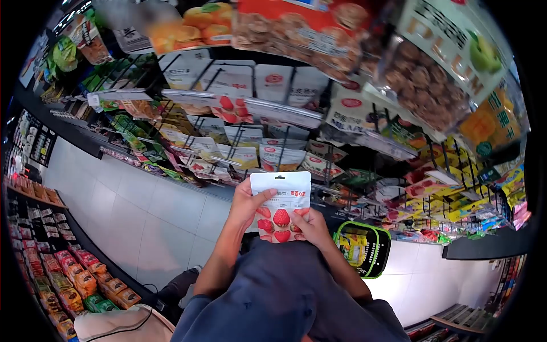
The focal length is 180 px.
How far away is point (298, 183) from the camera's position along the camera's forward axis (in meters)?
0.383

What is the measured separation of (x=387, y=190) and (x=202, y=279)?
2.307 feet

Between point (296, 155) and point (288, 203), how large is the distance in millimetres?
245

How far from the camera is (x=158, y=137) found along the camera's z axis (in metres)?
0.819

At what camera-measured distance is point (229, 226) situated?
36.8 cm

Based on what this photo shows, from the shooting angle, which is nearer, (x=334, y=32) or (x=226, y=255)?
(x=334, y=32)

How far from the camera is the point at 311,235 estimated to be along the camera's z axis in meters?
0.391

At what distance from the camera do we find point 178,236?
1.346m

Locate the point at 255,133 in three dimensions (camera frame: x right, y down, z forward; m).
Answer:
(-0.055, -0.135, 0.619)

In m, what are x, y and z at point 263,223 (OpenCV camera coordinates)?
(-0.021, 0.134, 0.438)

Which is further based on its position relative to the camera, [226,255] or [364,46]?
[226,255]

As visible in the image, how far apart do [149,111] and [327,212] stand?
1051mm

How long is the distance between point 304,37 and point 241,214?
0.340 m

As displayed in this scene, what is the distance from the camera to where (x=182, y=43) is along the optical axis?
6.91 inches

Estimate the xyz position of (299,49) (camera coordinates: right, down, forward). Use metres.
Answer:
(0.033, -0.140, 0.164)

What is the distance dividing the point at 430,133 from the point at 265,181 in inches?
13.28

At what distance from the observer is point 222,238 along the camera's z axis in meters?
0.368

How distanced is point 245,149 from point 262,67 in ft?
1.047

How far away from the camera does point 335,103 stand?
34.2cm

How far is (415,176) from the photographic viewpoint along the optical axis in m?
0.467
